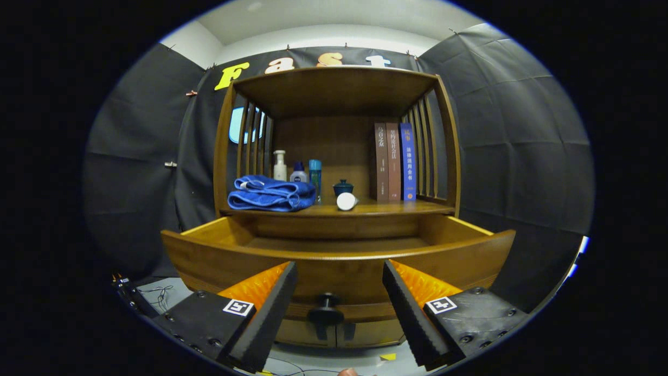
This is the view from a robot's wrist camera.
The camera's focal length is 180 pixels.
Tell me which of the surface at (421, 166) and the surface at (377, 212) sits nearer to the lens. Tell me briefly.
Closer: the surface at (377, 212)

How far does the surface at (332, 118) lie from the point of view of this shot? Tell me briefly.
Roughly 67.1 cm from the viewpoint.

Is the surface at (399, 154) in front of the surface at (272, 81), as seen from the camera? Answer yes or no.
no

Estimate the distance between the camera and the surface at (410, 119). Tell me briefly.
About 55.1 cm.

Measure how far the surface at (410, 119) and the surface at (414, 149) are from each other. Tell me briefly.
Best guess: 14.3 cm.

